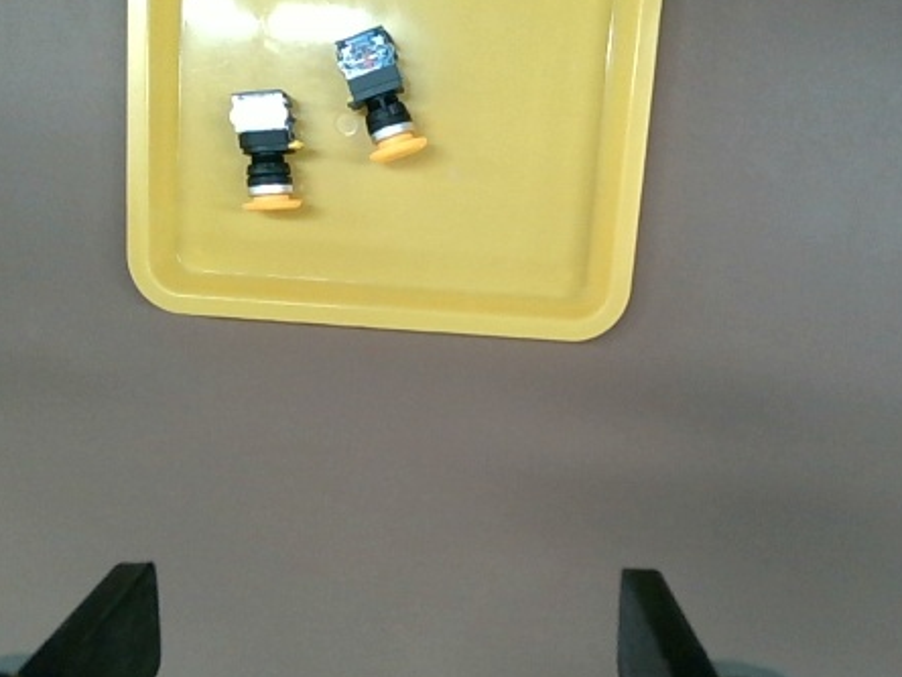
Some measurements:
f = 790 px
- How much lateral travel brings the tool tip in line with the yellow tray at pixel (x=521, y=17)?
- Roughly 6.2 cm right for the yellow tray.
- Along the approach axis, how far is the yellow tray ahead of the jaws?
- Around 37.7 cm to go.
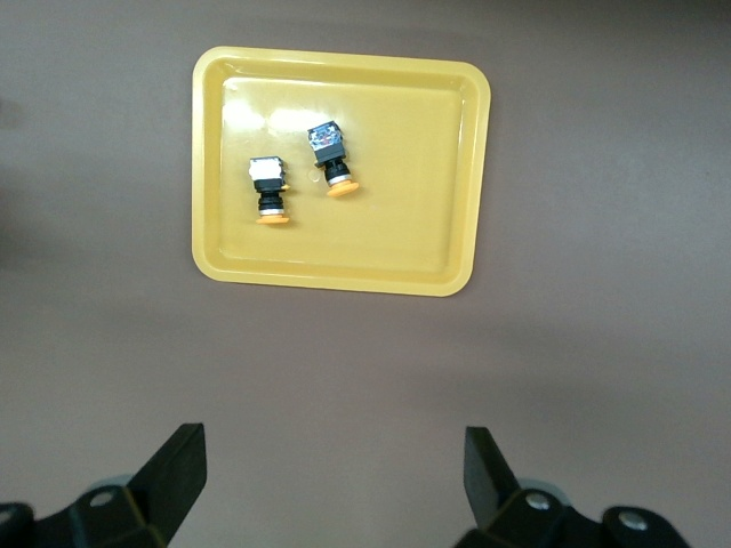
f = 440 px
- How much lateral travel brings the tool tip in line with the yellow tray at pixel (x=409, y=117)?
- Roughly 6.3 cm right for the yellow tray.
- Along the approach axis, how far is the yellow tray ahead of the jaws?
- Around 38.2 cm to go.
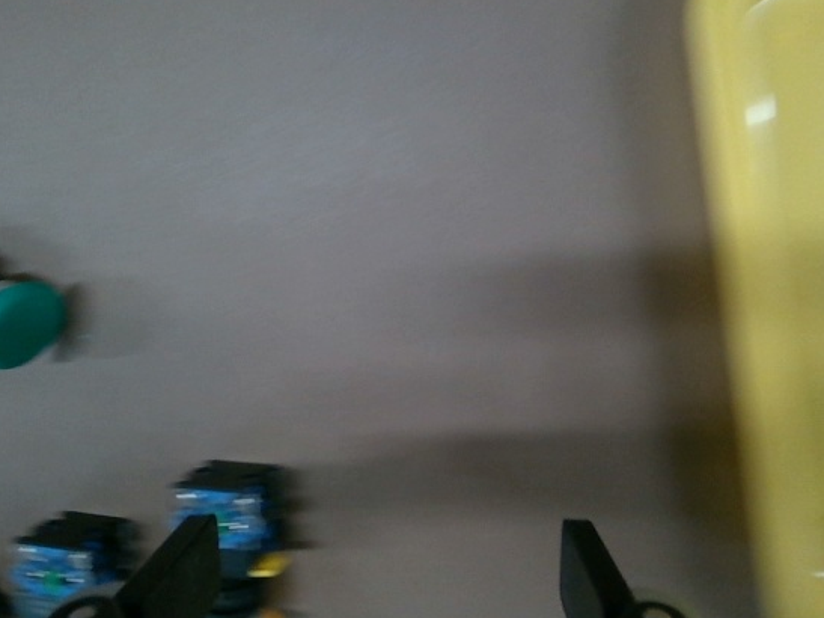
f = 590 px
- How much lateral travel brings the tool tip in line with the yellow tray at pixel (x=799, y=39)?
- Roughly 13.3 cm right for the yellow tray.
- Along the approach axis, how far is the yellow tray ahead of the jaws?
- Around 4.4 cm to go.
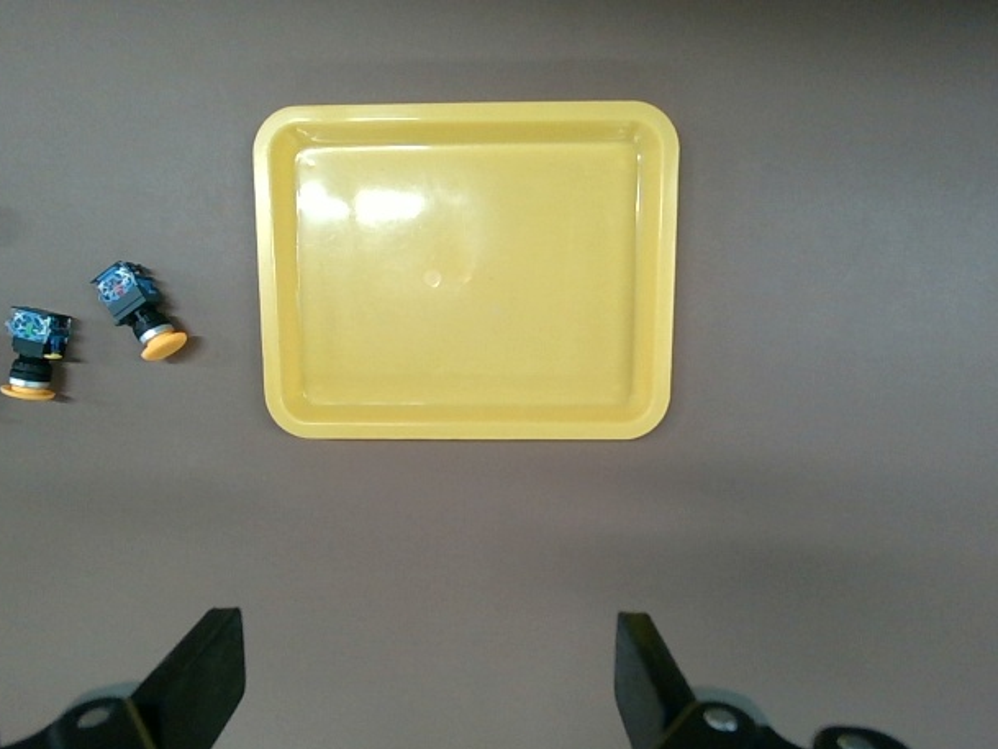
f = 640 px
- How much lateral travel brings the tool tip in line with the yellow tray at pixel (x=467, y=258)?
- Roughly 0.6 cm right for the yellow tray.
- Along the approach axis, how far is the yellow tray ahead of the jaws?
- Around 38.4 cm to go.
